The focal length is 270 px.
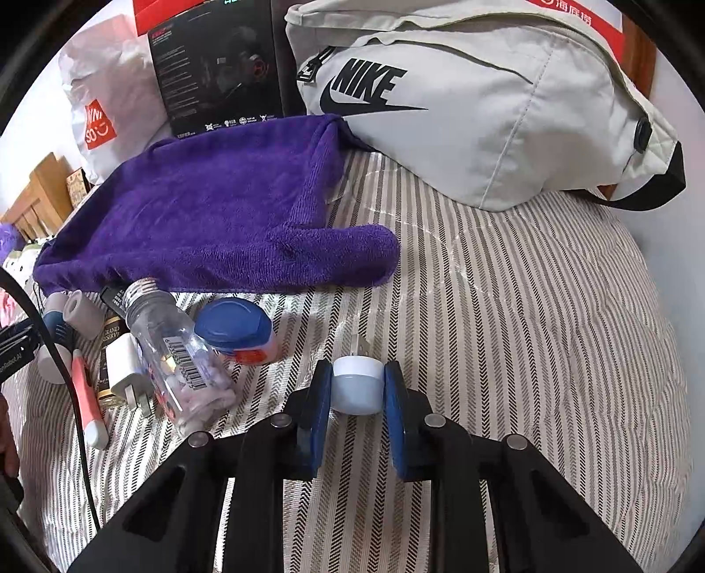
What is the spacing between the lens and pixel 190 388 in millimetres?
90

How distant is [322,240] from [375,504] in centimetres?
12.0

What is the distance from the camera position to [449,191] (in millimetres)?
202

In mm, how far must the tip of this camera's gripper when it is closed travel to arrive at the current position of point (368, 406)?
28

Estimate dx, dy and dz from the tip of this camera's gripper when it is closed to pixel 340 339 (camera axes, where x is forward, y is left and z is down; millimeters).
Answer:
(8, 10, -16)

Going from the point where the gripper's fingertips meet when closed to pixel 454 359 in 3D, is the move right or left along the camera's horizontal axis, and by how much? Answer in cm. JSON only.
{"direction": "right", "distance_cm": 4.8}

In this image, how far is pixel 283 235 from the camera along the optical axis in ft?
0.397

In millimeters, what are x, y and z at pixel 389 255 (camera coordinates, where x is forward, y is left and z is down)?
(136, -16, -22)

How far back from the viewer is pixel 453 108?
14.5 centimetres

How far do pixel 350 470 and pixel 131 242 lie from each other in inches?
10.30

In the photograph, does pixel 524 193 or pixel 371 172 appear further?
pixel 371 172

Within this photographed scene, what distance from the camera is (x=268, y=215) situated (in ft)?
0.622

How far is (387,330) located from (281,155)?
0.702 feet

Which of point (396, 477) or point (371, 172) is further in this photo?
point (371, 172)

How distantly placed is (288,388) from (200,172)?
26.3cm

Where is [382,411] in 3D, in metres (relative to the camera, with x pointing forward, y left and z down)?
(0.116, -0.011, 0.051)

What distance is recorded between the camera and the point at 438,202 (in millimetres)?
206

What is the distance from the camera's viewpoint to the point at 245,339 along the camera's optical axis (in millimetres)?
106

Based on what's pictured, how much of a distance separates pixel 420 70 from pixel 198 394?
9.64 inches

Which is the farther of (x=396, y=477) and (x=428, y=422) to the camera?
(x=396, y=477)

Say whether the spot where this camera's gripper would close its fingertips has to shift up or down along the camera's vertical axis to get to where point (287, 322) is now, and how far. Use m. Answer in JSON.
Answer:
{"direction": "up", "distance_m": 0.024}

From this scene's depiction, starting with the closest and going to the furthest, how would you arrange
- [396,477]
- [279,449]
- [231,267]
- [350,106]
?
[279,449] < [396,477] < [231,267] < [350,106]

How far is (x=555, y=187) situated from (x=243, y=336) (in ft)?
0.873

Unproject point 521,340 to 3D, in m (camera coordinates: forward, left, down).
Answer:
(0.134, -0.093, 0.023)

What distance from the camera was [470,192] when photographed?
7.50 inches

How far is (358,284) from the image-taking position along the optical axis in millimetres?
149

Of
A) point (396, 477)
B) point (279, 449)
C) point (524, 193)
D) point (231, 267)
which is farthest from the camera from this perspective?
point (524, 193)
